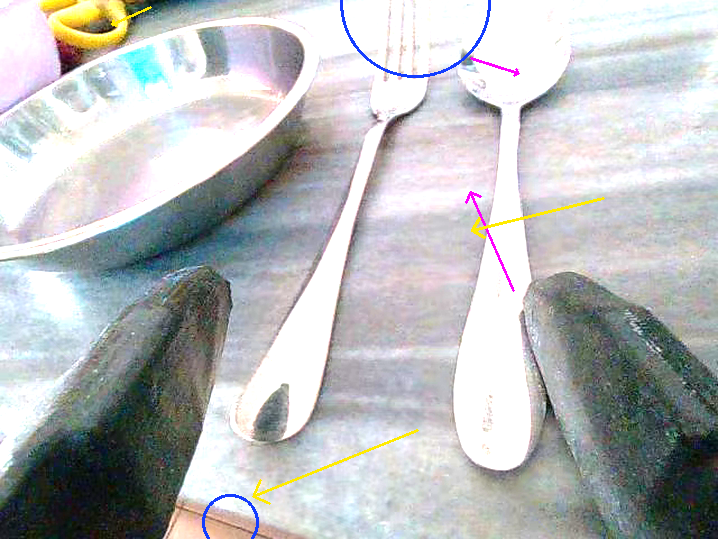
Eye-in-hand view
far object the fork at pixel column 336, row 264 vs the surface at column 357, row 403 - the fork at pixel column 336, row 264
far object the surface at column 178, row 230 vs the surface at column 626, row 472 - the surface at column 178, row 230
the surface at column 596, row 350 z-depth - 0.073 m
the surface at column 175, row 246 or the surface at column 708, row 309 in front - the surface at column 708, row 309
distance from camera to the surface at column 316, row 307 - 0.124 m
